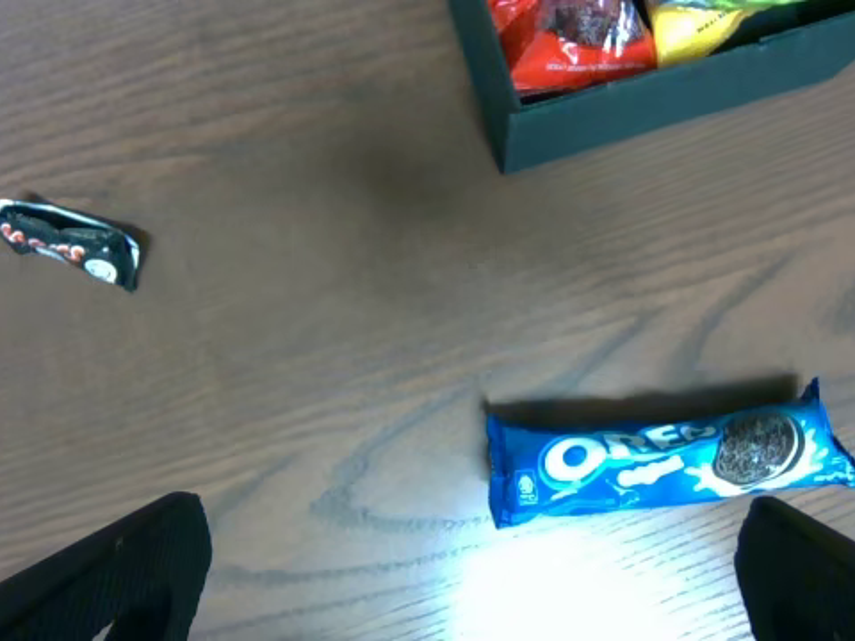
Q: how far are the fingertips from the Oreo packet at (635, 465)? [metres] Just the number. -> 0.202
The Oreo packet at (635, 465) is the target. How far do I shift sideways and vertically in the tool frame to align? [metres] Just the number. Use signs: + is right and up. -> (0.081, -0.112)
